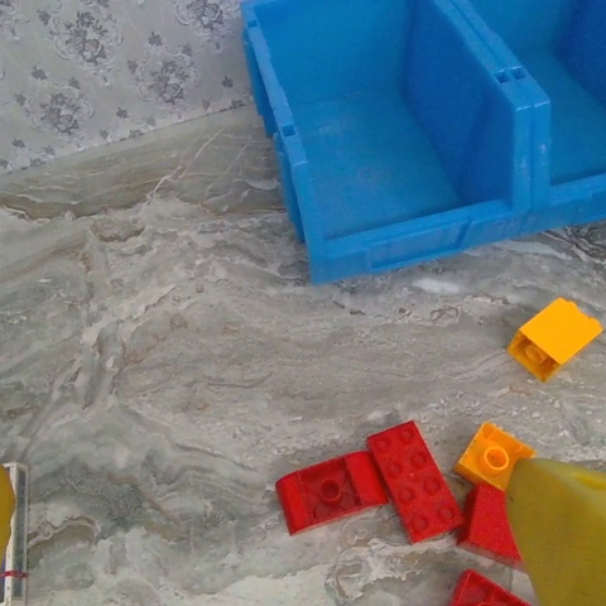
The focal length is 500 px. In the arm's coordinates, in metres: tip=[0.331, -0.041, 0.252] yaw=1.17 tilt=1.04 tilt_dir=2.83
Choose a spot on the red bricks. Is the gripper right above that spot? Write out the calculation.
Red bricks: at (414, 480)
Where the gripper would land: (322, 586)
Error right in the picture ≈ 0.059 m
Error up in the picture ≈ 0.052 m
Picture right, in the arm's axes = (cos(yaw), sin(yaw)) = (cos(1.17), sin(1.17)) = (0.390, 0.921)
Picture up, in the arm's axes = (-sin(yaw), cos(yaw)) = (-0.921, 0.390)
Move = error right × picture right + error up × picture up = 0.059 × (0.390, 0.921) + 0.052 × (-0.921, 0.390) = (-0.025, 0.075) m
Target = tip + move = (0.331, -0.041) + (-0.025, 0.075) = (0.306, 0.034) m
Distance to move = √((-0.025)² + 0.075²) = 0.079 m
Lined up (within 0.02 m)? 0.079 ≥ 0.02, so no
